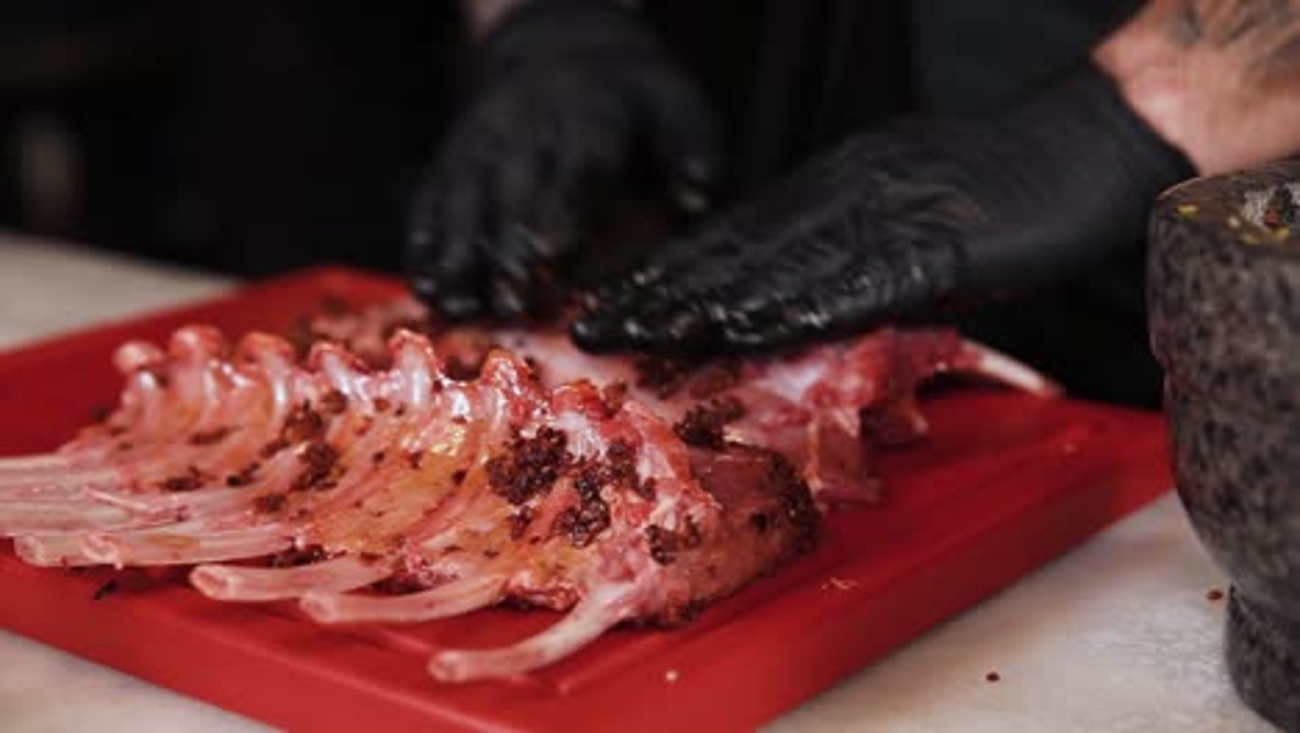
Any idea how far the black latex glove @ x=901, y=229 is from the surface at x=1212, y=484, in centimetres? Digits only.
Answer: 22.2
Does the black latex glove @ x=901, y=229 appear closer to the camera than the surface at x=1212, y=484 in this picture?
Answer: No.
Tell me how far into the scene the surface at x=931, y=467 sits, measured from the camera. I need it in centimetres. Digits only.
Answer: 99.7
Is the surface at x=193, y=406 further back in the scene than the surface at x=590, y=542?
Answer: Yes.
Estimate the distance that separates the surface at x=931, y=467 and the surface at x=193, y=406. I need it in centimetres. Digits only.
Answer: 24.6
